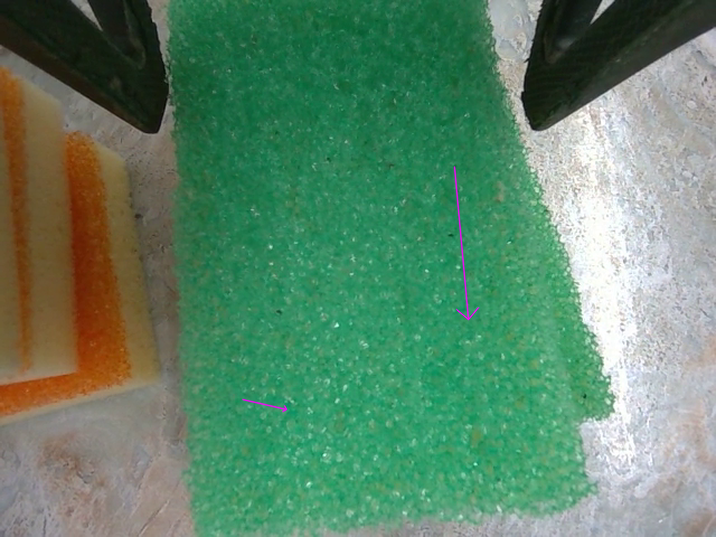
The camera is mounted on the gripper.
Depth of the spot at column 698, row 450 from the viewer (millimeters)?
106

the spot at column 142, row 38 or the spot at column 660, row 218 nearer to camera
spot at column 142, row 38

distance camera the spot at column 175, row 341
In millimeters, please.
123

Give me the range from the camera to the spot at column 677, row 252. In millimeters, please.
115

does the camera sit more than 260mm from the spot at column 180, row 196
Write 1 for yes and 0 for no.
0

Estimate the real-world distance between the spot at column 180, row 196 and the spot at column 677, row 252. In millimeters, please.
140

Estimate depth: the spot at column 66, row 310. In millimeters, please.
100

